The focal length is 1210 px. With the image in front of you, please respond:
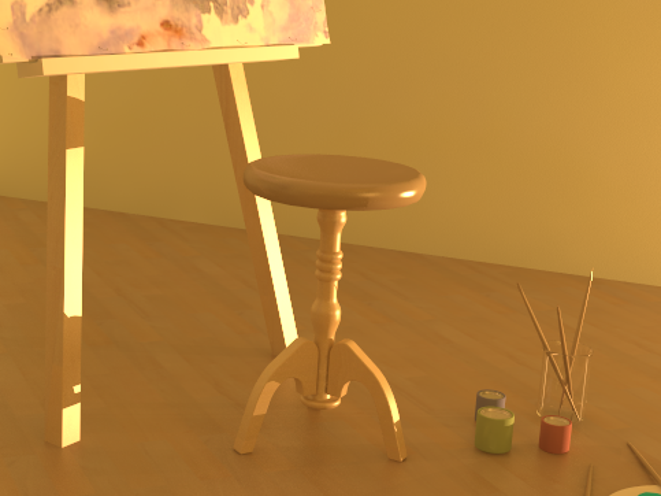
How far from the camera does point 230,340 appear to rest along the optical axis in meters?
3.03

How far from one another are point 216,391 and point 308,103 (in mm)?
1640

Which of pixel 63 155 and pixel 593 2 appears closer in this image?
pixel 63 155

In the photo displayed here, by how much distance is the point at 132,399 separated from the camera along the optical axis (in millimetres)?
2588

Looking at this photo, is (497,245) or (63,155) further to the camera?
(497,245)

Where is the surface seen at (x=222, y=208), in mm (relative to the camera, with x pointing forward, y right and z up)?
(4274, -383, 138)

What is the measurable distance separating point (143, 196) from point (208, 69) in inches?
21.1

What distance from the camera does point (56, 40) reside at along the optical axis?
7.29ft

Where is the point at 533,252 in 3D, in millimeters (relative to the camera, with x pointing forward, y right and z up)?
(3944, 643, -15)

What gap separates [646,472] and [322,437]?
630 mm

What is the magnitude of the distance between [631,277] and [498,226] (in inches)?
17.2

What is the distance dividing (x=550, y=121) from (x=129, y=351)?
1635 mm

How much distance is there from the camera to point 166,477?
2.22 metres

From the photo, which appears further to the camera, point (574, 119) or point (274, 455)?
point (574, 119)

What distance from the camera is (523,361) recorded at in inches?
119

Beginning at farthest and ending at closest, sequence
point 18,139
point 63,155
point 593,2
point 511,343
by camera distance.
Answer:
point 18,139
point 593,2
point 511,343
point 63,155

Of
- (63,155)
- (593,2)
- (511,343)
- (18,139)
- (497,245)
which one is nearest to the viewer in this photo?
(63,155)

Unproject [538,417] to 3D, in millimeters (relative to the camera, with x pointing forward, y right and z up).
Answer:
(2658, 445, -363)

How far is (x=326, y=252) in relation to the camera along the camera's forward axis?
7.70 ft

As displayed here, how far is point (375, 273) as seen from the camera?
3.77 m

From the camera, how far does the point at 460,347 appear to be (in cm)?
310

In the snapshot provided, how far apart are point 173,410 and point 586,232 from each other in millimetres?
1790

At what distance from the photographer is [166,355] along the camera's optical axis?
288 centimetres
